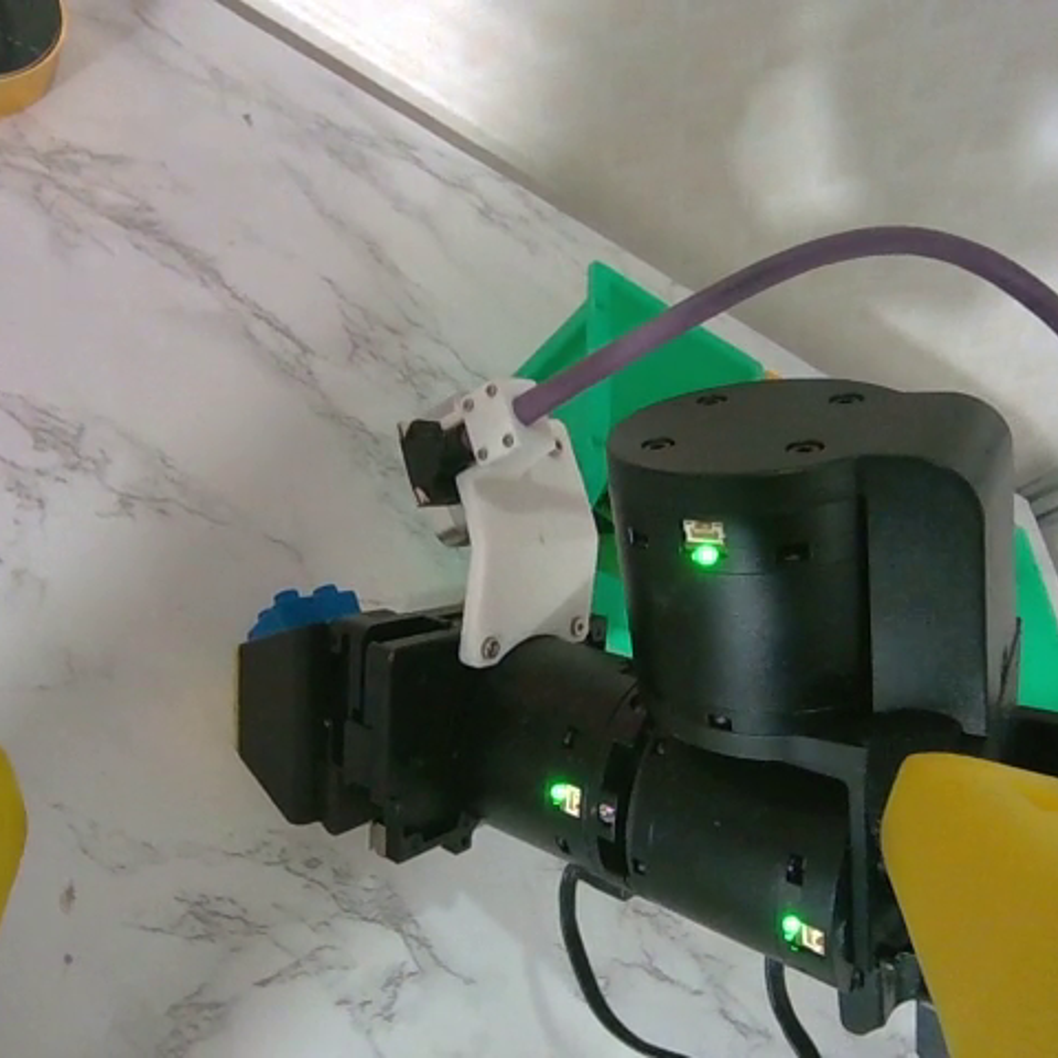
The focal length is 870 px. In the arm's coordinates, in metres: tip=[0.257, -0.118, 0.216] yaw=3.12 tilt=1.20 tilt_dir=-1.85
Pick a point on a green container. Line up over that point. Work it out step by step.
Green container: at (695, 362)
Where the gripper would land: (56, 980)
Error right in the picture ~ 0.238 m
Error up in the picture ~ 0.310 m
Picture right, in the arm's axes = (cos(yaw), sin(yaw)) = (cos(3.12), sin(3.12)) = (-1.000, 0.022)
Picture up, in the arm's axes = (-sin(yaw), cos(yaw)) = (-0.022, -1.000)
Move = error right * picture right + error up * picture up = 0.238 * (-1.000, 0.022) + 0.310 * (-0.022, -1.000) = (-0.245, -0.305) m
Target = tip + move = (0.257, -0.118) + (-0.245, -0.305) = (0.012, -0.423) m
Distance to move = sqrt((-0.245)**2 + (-0.305)**2) = 0.391 m
Lined up before moving (within 0.02 m)? 0.391 >= 0.02, so no
